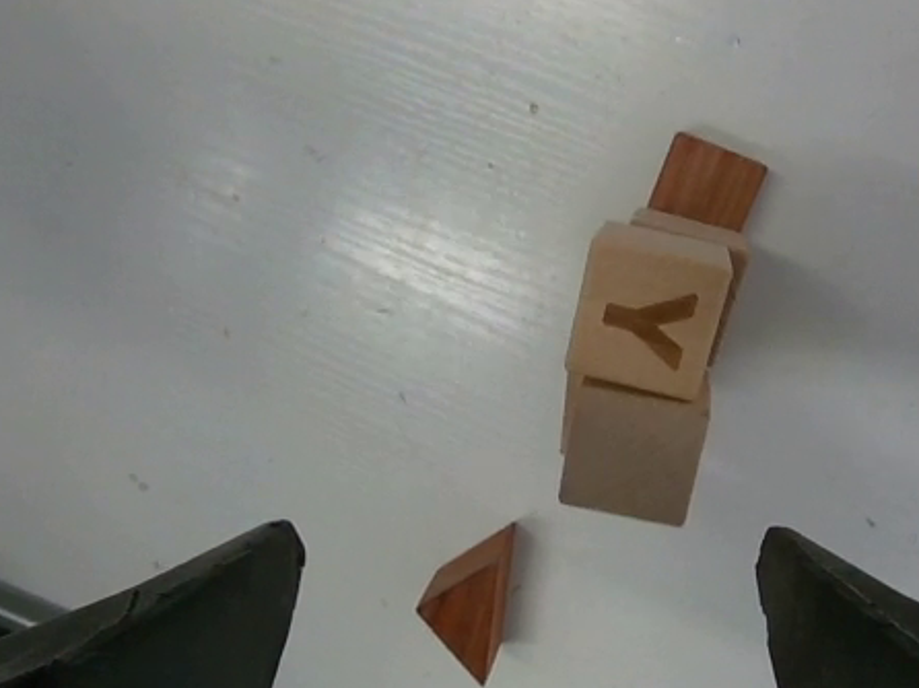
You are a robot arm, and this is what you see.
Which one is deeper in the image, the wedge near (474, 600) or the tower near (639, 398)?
the wedge
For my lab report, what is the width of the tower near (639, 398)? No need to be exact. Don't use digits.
three centimetres
